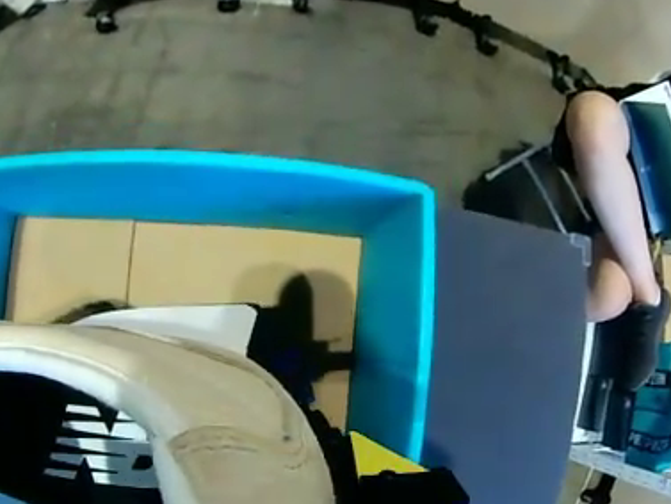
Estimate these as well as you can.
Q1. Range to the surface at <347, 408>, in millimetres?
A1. ~321 millimetres

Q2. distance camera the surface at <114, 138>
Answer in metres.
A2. ~1.050 metres

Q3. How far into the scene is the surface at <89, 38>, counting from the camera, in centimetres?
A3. ~109.2 centimetres

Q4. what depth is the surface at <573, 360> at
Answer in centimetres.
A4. ~39.8 centimetres

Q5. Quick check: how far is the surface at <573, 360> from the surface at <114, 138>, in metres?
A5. ~1.329 metres

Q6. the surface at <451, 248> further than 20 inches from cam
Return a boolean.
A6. false

